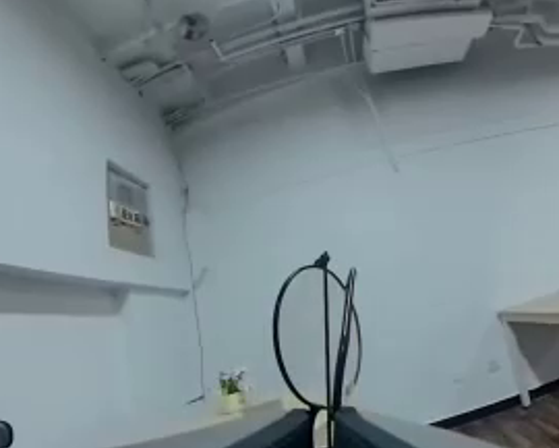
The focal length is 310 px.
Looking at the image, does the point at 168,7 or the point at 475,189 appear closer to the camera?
the point at 168,7

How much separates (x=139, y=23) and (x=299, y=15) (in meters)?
1.161

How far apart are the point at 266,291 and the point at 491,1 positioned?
121.06 inches

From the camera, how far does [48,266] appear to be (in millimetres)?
1232

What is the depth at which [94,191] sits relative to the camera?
1.684 m

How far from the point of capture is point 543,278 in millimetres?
1873

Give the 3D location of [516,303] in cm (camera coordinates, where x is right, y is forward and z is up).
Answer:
(177.4, 188.0, -57.9)

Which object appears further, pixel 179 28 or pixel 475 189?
pixel 475 189

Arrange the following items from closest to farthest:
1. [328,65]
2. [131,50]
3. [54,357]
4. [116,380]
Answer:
1. [54,357]
2. [116,380]
3. [131,50]
4. [328,65]

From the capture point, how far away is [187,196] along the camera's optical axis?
275.2 centimetres

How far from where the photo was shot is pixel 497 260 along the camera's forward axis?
2.012 meters

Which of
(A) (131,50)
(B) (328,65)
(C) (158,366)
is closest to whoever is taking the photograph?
(C) (158,366)

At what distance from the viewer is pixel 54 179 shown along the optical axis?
1.409 meters

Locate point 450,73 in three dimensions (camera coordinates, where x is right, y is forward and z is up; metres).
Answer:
(1.555, 2.549, 1.464)

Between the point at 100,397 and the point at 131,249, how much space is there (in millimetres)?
883

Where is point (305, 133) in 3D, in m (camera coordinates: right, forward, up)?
(0.213, 2.672, 0.783)

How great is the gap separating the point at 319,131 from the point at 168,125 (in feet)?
4.548

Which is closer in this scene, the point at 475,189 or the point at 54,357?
the point at 54,357

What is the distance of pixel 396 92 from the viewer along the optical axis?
2.599 m

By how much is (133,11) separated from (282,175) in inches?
63.86

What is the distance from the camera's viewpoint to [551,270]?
1.872m

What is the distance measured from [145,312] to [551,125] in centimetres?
367.8

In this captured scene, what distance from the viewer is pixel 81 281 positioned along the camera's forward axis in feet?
4.822
